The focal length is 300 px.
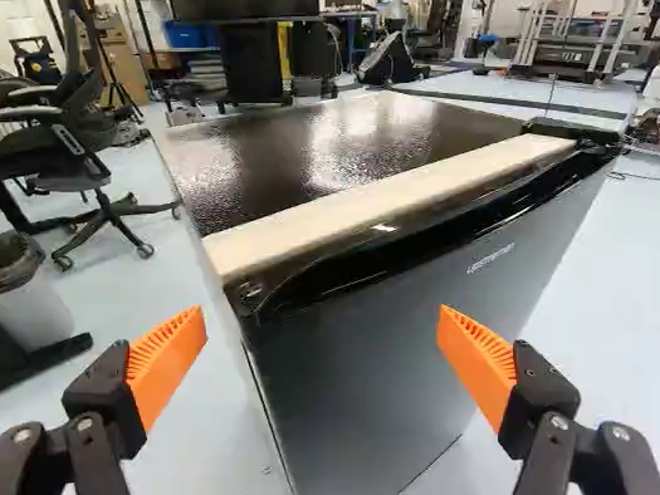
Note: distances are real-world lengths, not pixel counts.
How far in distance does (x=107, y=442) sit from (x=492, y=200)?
0.304 metres

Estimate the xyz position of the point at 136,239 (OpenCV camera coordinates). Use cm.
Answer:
(-95.0, -4.0, 145.2)

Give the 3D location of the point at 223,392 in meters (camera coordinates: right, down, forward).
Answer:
(-0.320, 0.436, 0.894)

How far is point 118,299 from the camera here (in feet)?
3.963

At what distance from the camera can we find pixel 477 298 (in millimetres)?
320

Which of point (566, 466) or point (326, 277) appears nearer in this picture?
point (566, 466)

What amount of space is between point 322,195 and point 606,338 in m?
1.338

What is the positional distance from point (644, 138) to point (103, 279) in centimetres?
379.3

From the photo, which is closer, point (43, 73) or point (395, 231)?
point (395, 231)

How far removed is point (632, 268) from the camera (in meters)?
1.386

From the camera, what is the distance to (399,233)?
0.751ft

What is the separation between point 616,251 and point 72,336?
2.413 m

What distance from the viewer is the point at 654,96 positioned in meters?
2.211

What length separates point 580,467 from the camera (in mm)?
104

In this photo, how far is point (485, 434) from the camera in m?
0.794

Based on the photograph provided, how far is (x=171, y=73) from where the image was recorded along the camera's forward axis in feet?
13.658

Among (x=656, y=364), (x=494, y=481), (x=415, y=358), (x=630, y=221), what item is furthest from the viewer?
(x=630, y=221)
